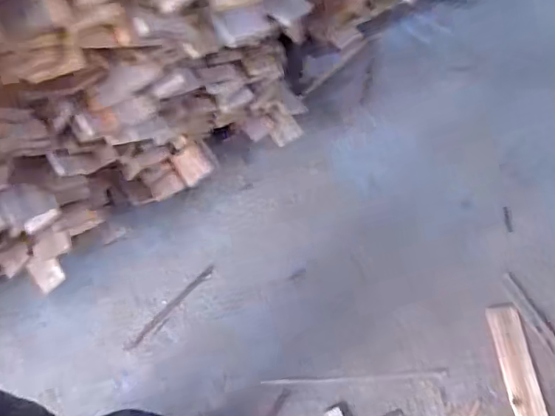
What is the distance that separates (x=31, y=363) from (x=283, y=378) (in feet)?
2.088

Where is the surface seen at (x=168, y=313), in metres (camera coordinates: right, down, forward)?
(-0.288, 0.279, 1.374)

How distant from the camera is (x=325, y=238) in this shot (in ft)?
4.935

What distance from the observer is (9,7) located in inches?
24.02

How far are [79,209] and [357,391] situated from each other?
814 millimetres

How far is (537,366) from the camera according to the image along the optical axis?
1336mm

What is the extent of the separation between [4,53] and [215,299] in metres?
0.888

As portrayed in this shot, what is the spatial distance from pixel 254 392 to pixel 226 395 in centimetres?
7.0

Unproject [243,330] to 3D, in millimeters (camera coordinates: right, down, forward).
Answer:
(-89, 327, 1379)

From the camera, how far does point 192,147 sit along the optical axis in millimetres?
1178

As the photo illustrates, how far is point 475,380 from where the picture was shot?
1.334 metres

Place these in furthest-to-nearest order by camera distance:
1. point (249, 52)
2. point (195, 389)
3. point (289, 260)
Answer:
point (289, 260) → point (195, 389) → point (249, 52)

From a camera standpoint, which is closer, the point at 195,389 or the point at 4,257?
the point at 4,257

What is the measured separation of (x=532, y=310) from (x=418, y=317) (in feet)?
0.978

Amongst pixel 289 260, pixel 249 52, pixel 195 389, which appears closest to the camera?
pixel 249 52

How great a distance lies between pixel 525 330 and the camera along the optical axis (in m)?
1.355

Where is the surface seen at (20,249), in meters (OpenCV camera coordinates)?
(-0.539, 0.087, 1.091)

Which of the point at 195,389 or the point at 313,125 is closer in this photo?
the point at 195,389

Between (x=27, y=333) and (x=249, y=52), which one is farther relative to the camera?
(x=27, y=333)

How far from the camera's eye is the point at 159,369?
1327 millimetres

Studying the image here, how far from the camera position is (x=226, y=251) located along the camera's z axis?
56.18 inches

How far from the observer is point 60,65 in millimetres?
680

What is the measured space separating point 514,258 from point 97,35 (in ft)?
3.893
